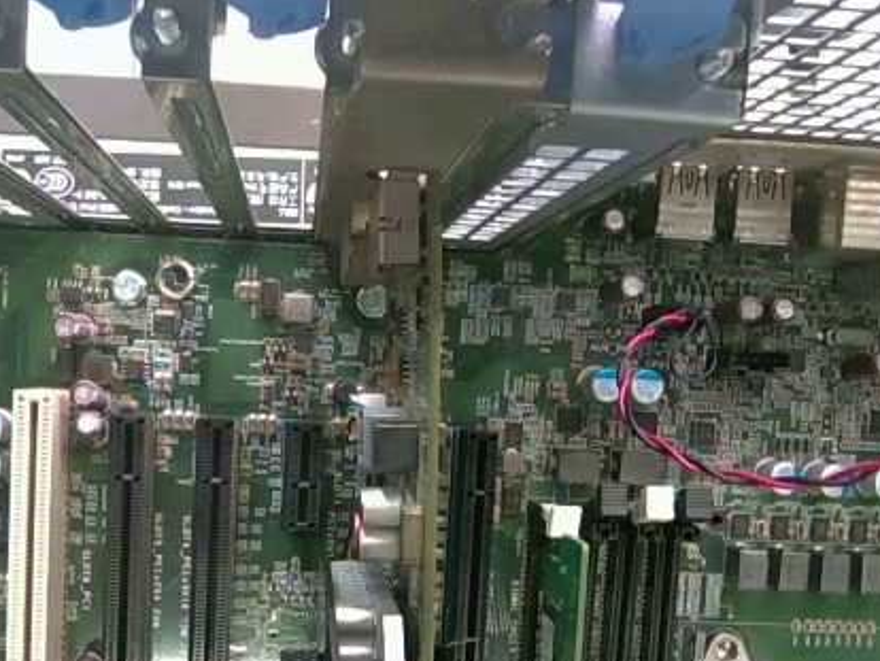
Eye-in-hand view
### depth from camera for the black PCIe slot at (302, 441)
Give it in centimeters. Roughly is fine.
20 centimeters.

